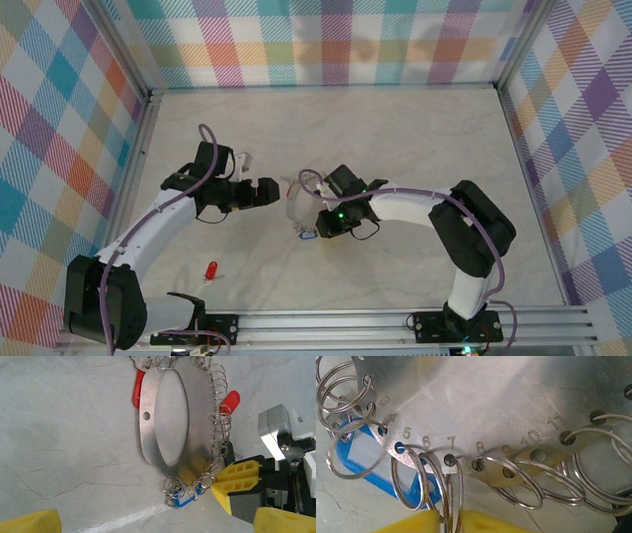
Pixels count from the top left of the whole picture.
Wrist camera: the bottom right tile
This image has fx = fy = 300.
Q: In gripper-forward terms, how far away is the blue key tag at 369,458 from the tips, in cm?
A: About 2.5 centimetres.
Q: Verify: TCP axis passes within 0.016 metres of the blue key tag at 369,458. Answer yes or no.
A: No.
